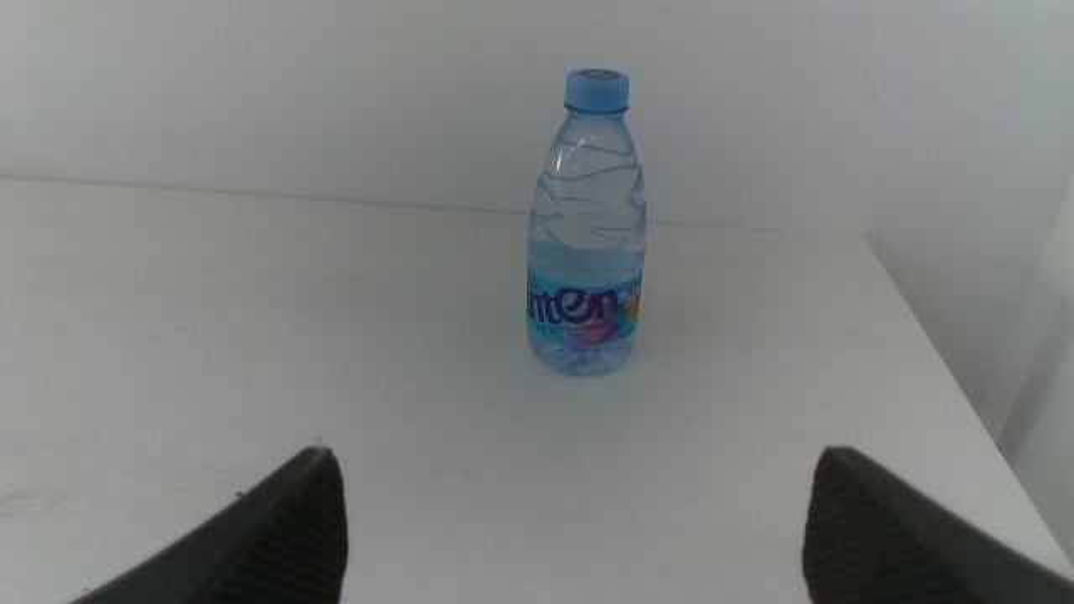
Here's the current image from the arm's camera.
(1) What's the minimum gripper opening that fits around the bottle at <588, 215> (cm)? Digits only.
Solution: 6.2
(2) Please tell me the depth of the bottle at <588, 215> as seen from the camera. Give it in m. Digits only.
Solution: 0.391
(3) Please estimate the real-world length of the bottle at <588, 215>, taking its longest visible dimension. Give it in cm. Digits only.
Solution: 16.6
